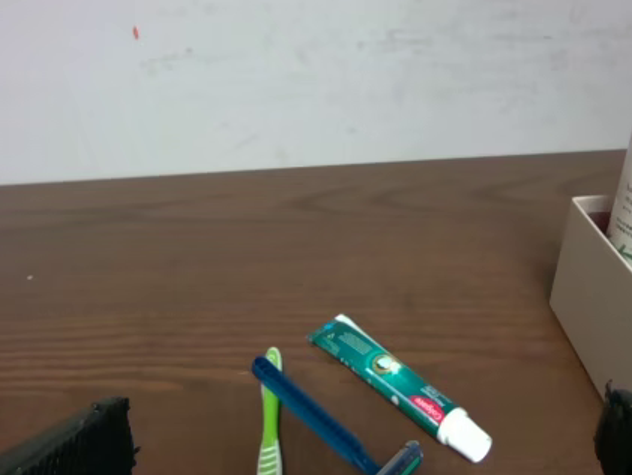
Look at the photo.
measured depth of the spot at (51, 426) = 0.31 m
the spot at (65, 90) depth value = 0.58 m
distant one of the spot at (110, 21), the spot at (308, 355) = The spot at (110, 21)
farther item, the spot at (203, 320) vs the spot at (186, 221) = The spot at (186, 221)
